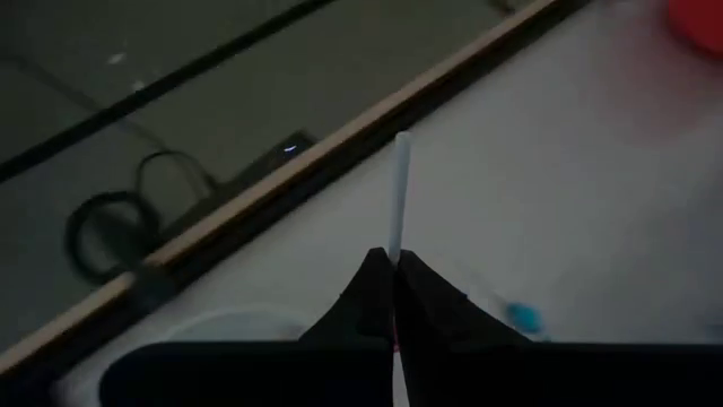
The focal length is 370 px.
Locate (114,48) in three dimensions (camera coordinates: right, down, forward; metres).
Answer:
(-1.001, -0.636, 1.451)

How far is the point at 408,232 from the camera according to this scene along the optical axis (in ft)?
1.040

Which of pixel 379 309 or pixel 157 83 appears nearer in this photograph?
pixel 379 309

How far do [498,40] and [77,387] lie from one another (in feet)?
1.573

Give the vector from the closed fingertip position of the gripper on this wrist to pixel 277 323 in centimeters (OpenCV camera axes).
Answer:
(-7.7, 7.1, 17.2)

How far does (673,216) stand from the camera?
0.331 m

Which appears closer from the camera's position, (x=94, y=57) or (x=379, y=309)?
(x=379, y=309)

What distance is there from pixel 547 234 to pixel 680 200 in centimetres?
13.8

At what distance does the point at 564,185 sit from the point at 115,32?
5.901 feet

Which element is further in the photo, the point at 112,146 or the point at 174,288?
the point at 112,146

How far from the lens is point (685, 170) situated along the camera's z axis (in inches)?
13.77

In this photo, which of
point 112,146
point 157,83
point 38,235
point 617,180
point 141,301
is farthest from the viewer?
point 157,83

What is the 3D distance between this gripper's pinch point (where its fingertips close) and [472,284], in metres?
0.213

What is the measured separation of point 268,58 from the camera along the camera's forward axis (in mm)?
1453

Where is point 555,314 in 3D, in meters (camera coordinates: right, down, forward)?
(0.155, 0.088, 0.295)

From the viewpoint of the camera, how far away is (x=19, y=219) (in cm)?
118.0

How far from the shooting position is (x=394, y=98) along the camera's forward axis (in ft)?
1.155

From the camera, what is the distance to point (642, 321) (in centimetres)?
29.5

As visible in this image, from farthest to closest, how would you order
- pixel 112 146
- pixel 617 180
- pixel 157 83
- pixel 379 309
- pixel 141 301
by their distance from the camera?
1. pixel 157 83
2. pixel 112 146
3. pixel 617 180
4. pixel 141 301
5. pixel 379 309

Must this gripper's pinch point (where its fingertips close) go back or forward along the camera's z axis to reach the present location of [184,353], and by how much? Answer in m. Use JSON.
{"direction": "back", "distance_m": 0.075}

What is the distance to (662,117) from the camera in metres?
0.373

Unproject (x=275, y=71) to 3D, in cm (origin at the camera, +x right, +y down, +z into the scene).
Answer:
(-35.0, -52.9, 142.9)

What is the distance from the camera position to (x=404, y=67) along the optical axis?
4.753 feet

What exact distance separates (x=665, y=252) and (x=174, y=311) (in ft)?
1.365

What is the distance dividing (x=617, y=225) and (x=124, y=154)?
1448mm

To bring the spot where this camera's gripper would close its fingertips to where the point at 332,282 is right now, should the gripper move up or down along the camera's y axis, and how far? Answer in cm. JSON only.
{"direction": "down", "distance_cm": 4.2}

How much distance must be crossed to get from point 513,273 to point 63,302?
132.3 centimetres
